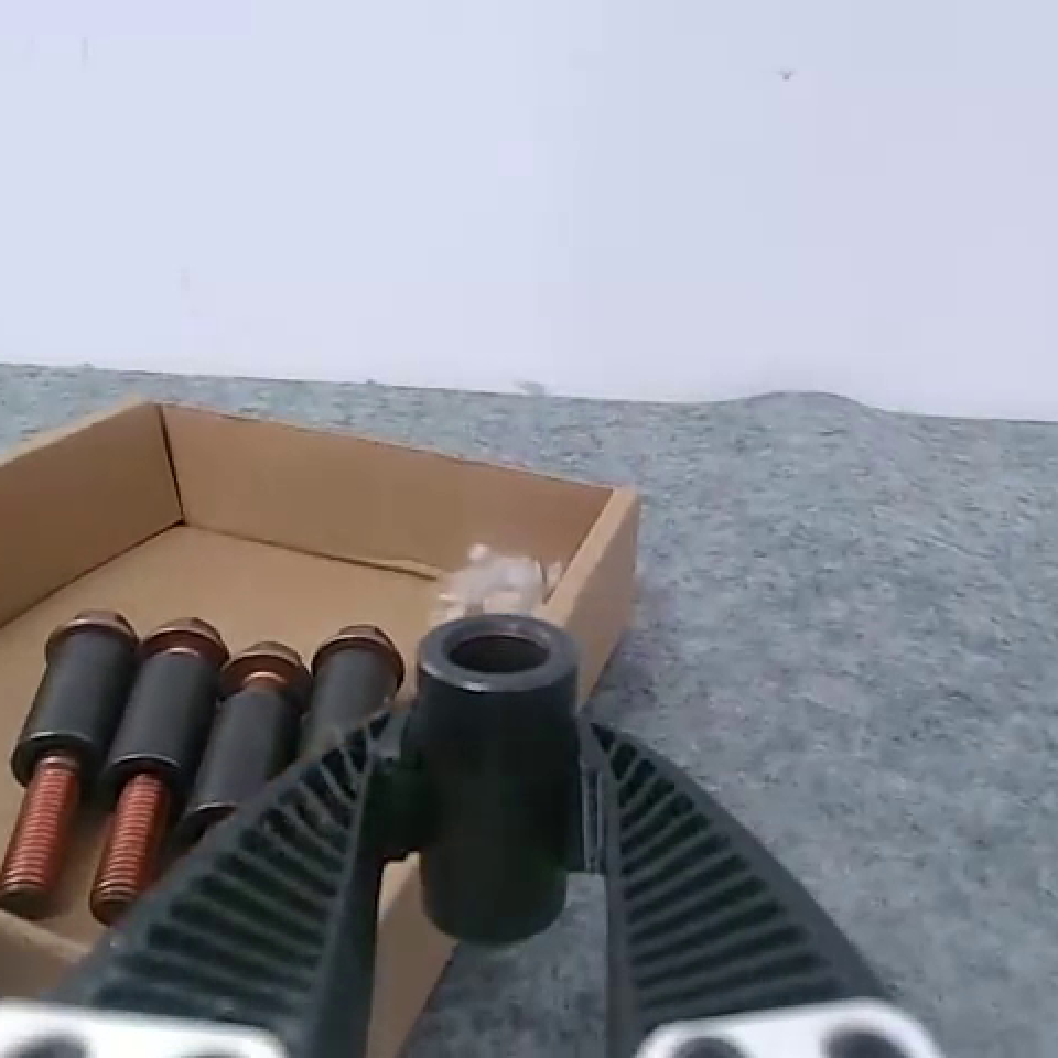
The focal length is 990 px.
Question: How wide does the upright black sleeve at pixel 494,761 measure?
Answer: about 1.8 cm

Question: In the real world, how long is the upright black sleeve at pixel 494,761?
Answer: about 3.7 cm

